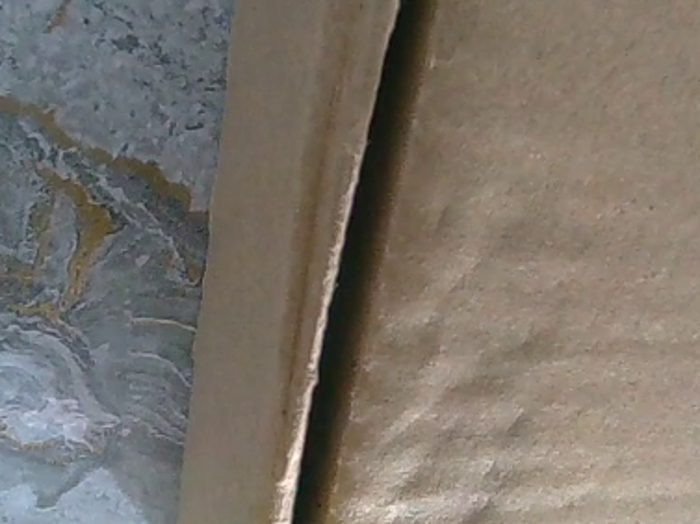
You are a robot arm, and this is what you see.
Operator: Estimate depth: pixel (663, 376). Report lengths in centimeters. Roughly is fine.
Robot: 15 cm
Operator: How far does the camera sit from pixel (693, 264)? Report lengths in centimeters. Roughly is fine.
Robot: 14 cm
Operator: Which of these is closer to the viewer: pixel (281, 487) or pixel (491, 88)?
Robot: Pixel (281, 487)
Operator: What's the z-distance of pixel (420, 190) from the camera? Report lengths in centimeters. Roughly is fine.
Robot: 12 cm
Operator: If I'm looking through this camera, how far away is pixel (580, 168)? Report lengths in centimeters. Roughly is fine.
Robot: 12 cm
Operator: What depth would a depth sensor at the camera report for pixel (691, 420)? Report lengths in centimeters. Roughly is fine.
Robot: 15 cm
